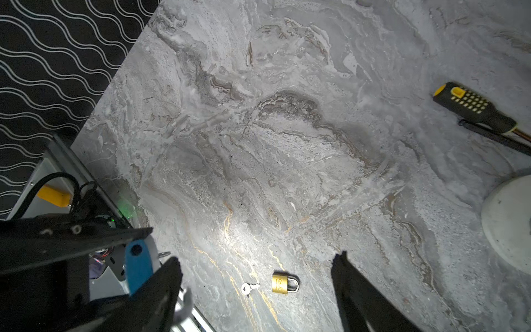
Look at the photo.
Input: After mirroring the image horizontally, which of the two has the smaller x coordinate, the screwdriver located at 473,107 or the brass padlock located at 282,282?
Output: the screwdriver
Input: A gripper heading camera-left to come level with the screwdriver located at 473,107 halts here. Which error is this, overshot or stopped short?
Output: overshot
